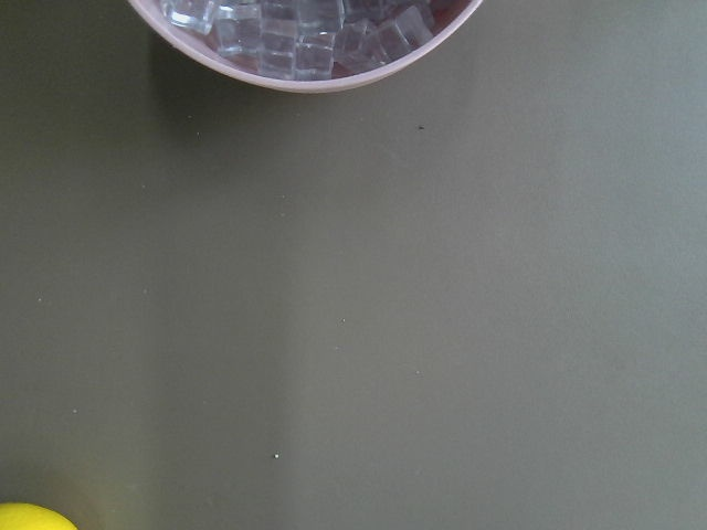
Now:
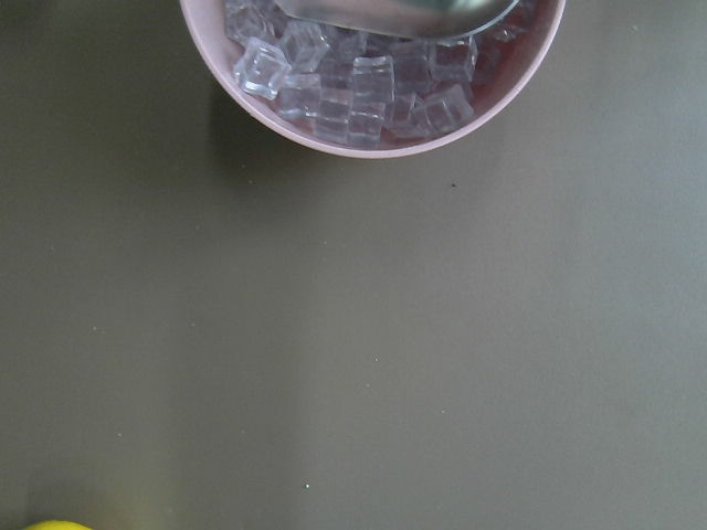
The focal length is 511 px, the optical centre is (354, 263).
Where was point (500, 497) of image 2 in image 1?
[484, 461]
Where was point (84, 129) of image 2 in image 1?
[14, 85]
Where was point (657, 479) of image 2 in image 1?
[651, 436]
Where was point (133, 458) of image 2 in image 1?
[93, 437]
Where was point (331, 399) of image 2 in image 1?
[299, 365]
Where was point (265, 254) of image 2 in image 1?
[219, 213]
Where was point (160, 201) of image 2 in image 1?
[102, 160]
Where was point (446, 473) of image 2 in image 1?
[425, 438]
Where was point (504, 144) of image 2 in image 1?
[474, 79]
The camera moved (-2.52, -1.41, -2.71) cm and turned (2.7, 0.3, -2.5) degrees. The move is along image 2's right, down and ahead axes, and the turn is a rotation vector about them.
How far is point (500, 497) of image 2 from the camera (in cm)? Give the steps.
Match in image 1: (484, 461)
Lens distortion: small
Without the rotation = (484, 461) rotated by (-2.7, -0.3, 2.5) degrees = (474, 495)
Parallax in x = 474 - 500 = -26 px
Pixels from centre = 474 - 354 = 120 px
Depth = (focal length × move right - pixels from centre × move ahead) / parallax = (511 × (-2.52) - 120 × (-2.71)) / (-26) = (-1287.72 - (-325.2)) / (-26) = -962.52 / (-26) = 37.0 cm
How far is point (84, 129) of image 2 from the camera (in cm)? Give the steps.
Match in image 1: (14, 85)
Lens distortion: small
Without the rotation = (14, 85) rotated by (-2.7, -0.3, 2.5) degrees = (23, 97)
Parallax in x = 23 - 84 = -61 px
Pixels from centre = 23 - 354 = -331 px
Depth = (focal length × move right - pixels from centre × move ahead) / parallax = (511 × (-2.52) - (-331) × (-2.71)) / (-61) = (-1287.72 - 897.01) / (-61) = -2184.73 / (-61) = 35.8 cm
